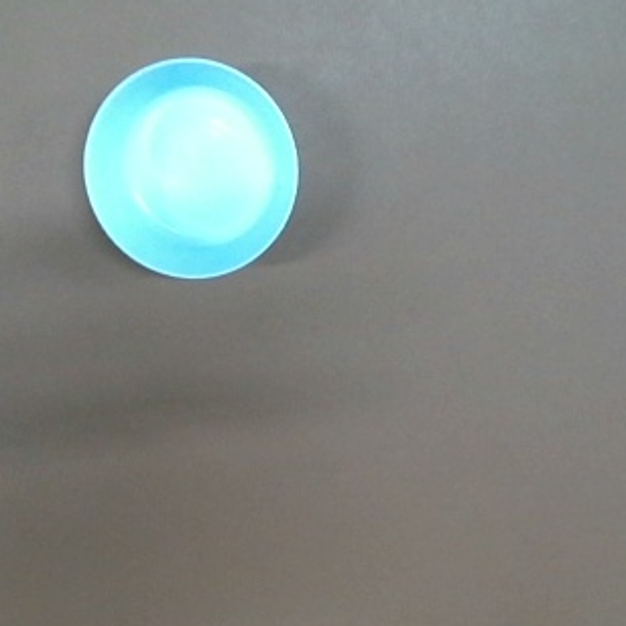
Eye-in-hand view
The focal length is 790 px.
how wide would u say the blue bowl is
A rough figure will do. 123 millimetres.
